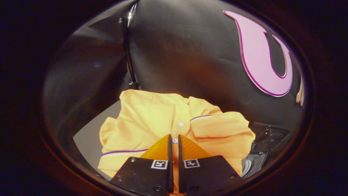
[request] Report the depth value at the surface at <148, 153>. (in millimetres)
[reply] 82 millimetres, roughly.
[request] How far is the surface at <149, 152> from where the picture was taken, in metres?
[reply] Close to 0.084 metres.
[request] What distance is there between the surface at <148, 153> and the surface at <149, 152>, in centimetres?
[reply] Best guess: 0.2 centimetres.
